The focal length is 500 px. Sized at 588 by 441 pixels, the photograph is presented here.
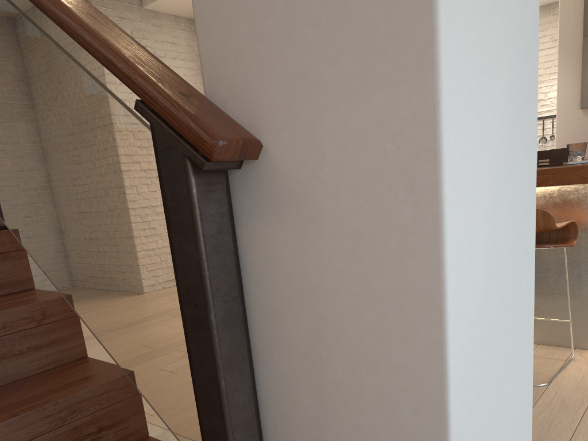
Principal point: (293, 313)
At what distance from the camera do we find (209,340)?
0.92 meters

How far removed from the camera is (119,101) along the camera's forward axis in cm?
98

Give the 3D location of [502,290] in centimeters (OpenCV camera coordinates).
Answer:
(37, -4, 89)

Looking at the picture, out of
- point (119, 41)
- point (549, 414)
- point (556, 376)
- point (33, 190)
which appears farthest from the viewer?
point (556, 376)

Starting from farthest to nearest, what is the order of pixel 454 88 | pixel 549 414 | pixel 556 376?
pixel 556 376, pixel 549 414, pixel 454 88

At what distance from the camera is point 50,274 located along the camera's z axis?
135 cm

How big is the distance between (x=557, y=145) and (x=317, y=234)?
423 centimetres

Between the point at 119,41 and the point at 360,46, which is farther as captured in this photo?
the point at 119,41

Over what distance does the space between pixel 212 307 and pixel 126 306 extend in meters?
0.34

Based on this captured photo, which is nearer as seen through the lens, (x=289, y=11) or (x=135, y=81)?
(x=289, y=11)

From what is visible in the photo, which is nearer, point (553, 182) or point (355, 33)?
point (355, 33)

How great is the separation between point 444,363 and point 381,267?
170 mm

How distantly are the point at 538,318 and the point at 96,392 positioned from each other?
2.13 meters

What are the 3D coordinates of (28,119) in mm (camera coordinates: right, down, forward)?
(-644, -471, 1214)

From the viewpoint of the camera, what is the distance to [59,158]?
1.17m

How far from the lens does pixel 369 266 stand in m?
0.77

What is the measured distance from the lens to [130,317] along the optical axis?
1.15 m

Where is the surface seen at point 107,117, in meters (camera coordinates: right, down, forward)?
(-0.38, -0.40, 1.01)

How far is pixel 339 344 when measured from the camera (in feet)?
2.79

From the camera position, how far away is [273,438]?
103 centimetres

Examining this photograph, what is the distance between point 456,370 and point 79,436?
0.90 metres

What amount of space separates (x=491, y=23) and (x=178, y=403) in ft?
3.01

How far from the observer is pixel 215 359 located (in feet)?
3.04
